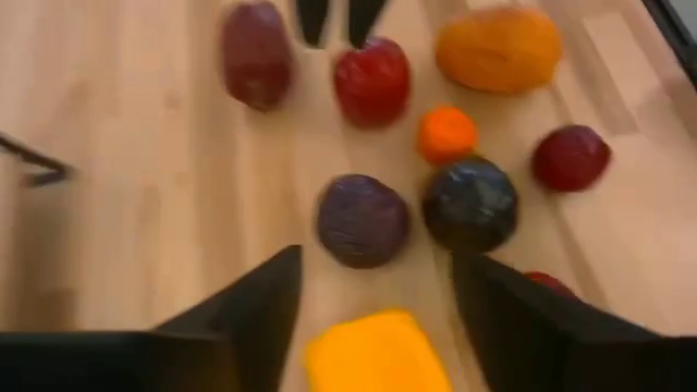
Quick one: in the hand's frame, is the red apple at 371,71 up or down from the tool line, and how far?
0.056 m up
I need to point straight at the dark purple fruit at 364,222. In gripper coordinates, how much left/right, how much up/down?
0.002 m to the left / 0.031 m down
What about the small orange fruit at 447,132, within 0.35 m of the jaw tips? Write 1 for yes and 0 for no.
1
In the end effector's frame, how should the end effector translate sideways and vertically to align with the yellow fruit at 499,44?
0.093 m to the right / 0.074 m up
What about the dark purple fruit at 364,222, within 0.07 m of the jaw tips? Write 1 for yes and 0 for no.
0
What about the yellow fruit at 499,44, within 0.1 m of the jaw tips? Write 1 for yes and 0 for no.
0
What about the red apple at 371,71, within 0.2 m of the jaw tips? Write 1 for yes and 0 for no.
1
